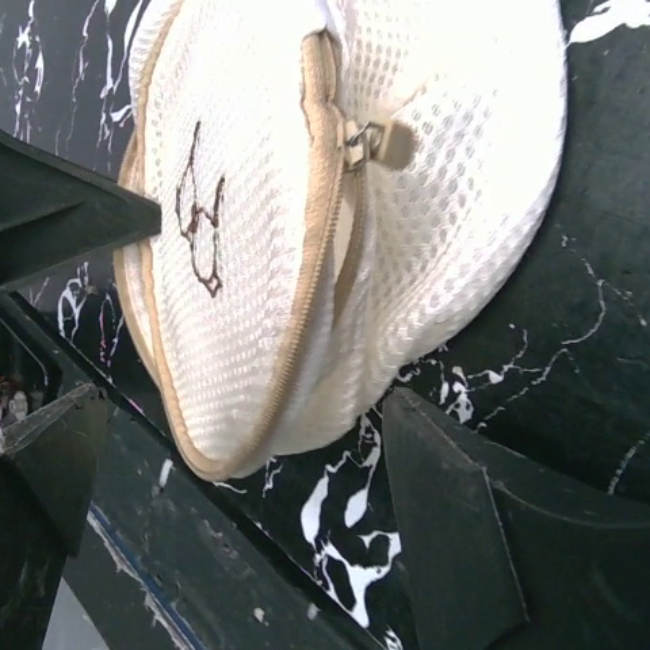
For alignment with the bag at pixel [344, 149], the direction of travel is right.
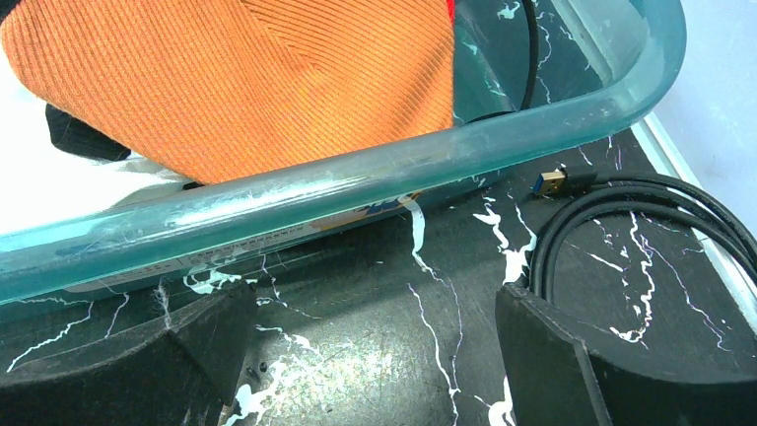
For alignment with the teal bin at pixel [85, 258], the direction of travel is left.
